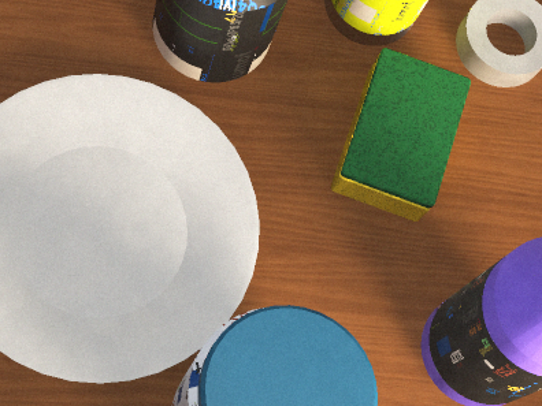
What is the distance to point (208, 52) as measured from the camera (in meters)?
0.654

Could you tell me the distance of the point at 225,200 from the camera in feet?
2.165

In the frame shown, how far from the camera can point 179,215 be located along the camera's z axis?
26.08 inches

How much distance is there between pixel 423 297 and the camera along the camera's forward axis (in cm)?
67.8

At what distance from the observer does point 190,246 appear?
2.154 ft

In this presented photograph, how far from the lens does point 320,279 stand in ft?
2.197

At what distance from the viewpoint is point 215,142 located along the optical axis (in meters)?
0.666

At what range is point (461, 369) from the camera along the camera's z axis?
62.0cm
